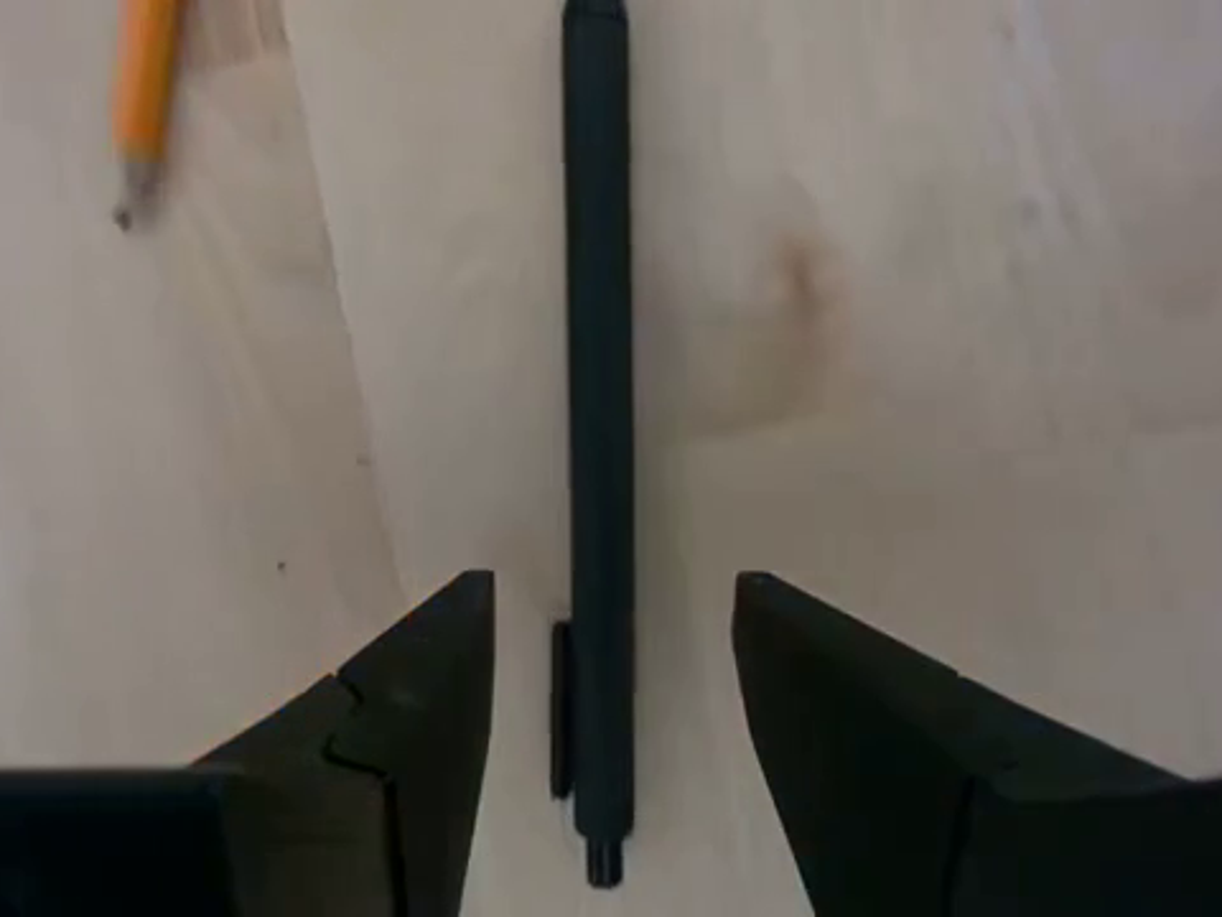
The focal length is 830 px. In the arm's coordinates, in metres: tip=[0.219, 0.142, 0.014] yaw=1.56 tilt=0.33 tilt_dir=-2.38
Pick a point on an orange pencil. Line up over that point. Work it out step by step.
Orange pencil: at (148, 42)
Going straight down, the gripper lands at: (631, 566)
Gap right in the image ~ -0.082 m
Gap up in the image ~ 0.084 m
Image right, in the arm's axes = (cos(yaw), sin(yaw)) = (cos(1.56), sin(1.56)) = (0.011, 1.000)
Image up, in the arm's axes = (-sin(yaw), cos(yaw)) = (-1.000, 0.011)
Move = gap right * image right + gap up * image up = -0.082 * (0.011, 1.000) + 0.084 * (-1.000, 0.011) = (-0.085, -0.081) m
Target = tip + move = (0.219, 0.142) + (-0.085, -0.081) = (0.134, 0.061) m
Length of the move = sqrt((-0.085)**2 + (-0.081)**2) = 0.117 m
Lined up already (within 0.02 m)? 0.117 >= 0.02, so no
